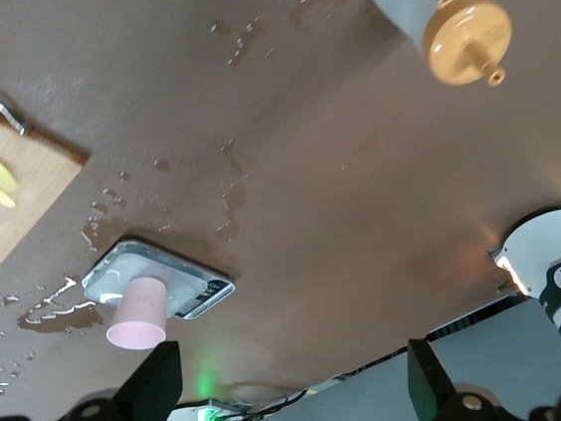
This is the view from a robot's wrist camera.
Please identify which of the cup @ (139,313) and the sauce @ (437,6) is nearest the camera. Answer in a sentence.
From the camera's viewpoint, the closer of the cup @ (139,313) and the sauce @ (437,6) is the sauce.
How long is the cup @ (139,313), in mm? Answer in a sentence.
Along its longest axis, the cup @ (139,313) measures 101 mm.
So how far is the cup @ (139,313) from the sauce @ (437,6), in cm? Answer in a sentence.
distance from the cup @ (139,313) to the sauce @ (437,6) is roughly 50.4 cm
